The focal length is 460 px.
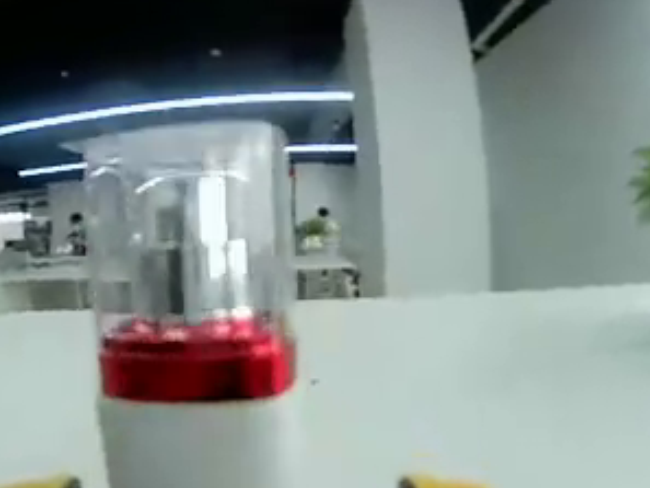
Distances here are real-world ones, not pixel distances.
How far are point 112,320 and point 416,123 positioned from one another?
2.749m

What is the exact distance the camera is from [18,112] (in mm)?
3941

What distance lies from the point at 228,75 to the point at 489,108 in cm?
241.0

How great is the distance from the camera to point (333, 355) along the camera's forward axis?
21.60 inches

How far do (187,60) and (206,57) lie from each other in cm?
17.9

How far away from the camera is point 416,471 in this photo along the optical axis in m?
0.258

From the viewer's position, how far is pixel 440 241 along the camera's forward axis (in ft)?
8.785

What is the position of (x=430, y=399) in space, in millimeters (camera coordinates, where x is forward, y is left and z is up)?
(386, -97, -134)

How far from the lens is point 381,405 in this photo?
0.378 meters

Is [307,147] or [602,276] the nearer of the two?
[602,276]

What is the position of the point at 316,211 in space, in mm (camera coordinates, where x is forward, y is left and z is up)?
(4830, 88, 344)

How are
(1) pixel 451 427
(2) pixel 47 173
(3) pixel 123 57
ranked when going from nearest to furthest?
(1) pixel 451 427, (3) pixel 123 57, (2) pixel 47 173

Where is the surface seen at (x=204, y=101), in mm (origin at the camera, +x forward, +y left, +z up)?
(4525, 1201, 1504)

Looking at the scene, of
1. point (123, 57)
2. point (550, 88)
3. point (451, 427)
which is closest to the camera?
point (451, 427)

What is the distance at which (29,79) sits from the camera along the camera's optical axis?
11.454 ft

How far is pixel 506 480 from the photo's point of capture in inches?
9.31

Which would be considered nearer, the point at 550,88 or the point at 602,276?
the point at 602,276

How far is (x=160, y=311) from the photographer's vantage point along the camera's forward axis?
74 mm

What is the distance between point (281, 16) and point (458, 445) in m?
3.502

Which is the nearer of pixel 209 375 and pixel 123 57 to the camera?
pixel 209 375

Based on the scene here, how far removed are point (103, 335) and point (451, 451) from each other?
27.5 cm

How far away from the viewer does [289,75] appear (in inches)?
168.93

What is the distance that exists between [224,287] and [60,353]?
0.600 metres
